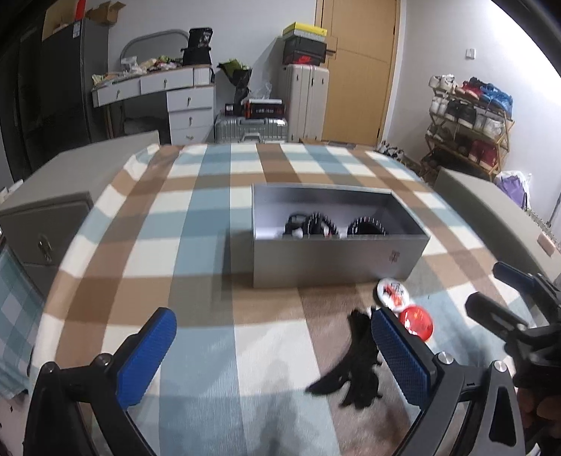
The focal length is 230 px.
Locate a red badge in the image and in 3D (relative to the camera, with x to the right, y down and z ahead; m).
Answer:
(417,323), at (0.138, 0.091, 0.186)

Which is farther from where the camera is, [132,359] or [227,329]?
[227,329]

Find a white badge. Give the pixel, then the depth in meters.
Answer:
(393, 294), 0.214 meters

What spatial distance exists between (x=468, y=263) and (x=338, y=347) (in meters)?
0.274

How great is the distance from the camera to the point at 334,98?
1.998 metres

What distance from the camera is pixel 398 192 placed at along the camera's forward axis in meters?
0.434

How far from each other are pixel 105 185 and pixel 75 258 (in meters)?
0.160

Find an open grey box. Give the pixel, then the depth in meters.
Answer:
(333, 251), 0.198 meters

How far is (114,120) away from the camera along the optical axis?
1461mm

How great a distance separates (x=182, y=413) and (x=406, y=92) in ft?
8.820

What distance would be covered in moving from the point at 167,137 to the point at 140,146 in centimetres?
139.5

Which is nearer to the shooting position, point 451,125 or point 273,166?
point 273,166

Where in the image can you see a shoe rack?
[468, 127]

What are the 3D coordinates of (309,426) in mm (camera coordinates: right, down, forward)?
(22, 139, 118)

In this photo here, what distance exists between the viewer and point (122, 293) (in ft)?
0.631

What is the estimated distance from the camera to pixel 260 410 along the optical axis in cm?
12.7

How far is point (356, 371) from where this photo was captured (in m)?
0.148

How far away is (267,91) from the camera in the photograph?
1.571 metres

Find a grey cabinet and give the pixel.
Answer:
(47, 198)

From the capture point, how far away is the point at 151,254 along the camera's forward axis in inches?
9.55

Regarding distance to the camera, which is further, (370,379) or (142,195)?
(142,195)

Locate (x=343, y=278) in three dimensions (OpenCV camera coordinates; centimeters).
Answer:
(6.4, 4.9, 22.2)
